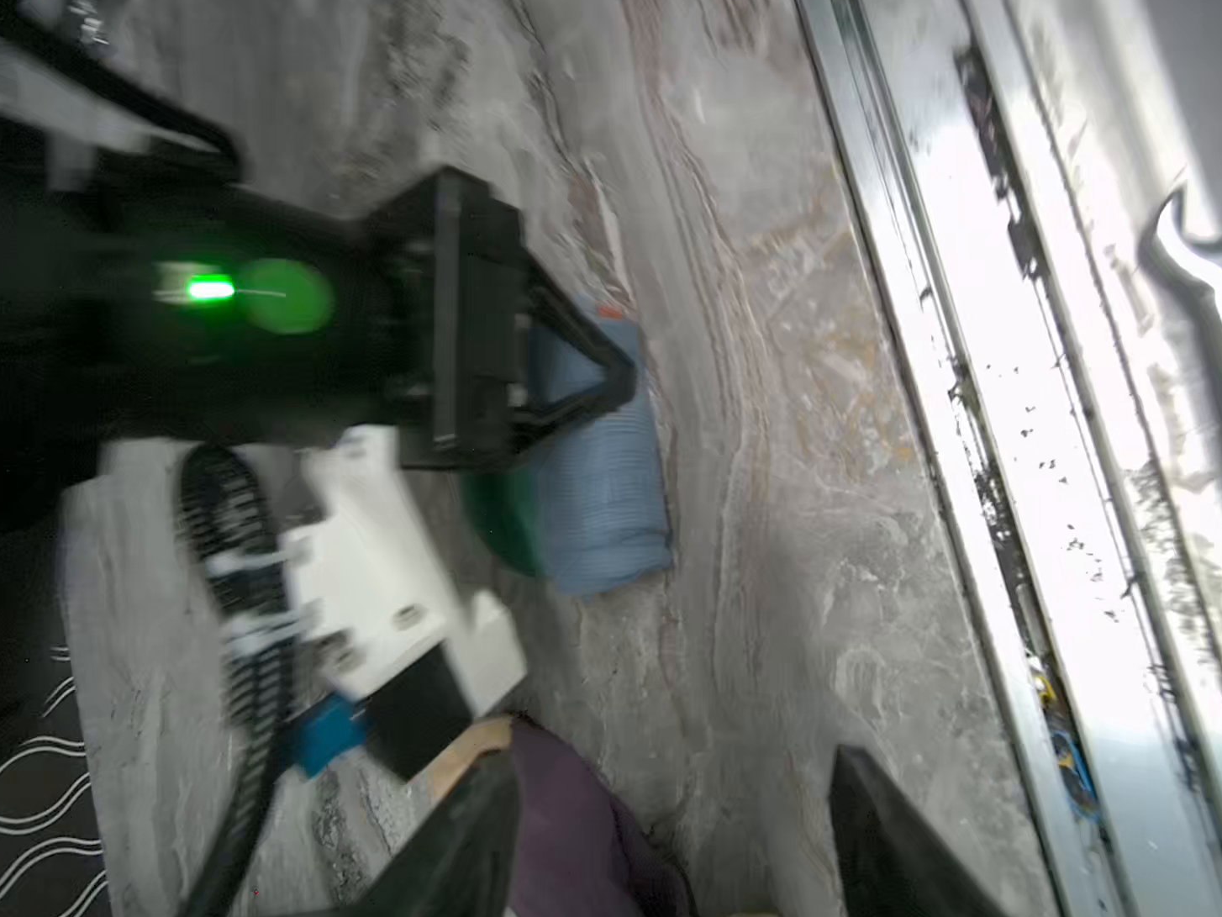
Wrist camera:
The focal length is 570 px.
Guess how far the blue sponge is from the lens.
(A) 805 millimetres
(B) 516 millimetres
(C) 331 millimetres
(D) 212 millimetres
(D) 212 millimetres
